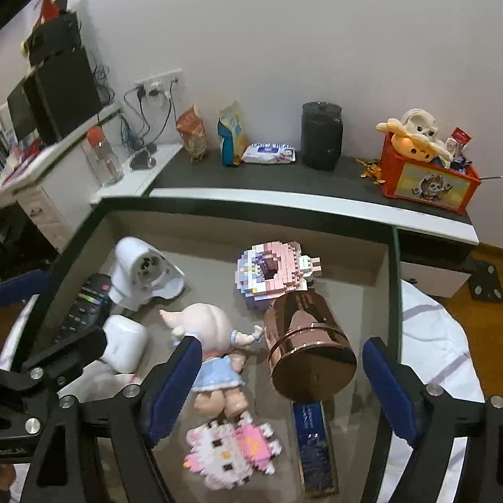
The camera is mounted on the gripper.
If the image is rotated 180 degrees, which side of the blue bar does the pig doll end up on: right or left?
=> right
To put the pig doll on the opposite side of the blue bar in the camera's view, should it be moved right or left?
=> right
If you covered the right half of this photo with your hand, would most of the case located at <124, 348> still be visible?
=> yes
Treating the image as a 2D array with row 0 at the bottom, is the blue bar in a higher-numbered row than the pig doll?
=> no
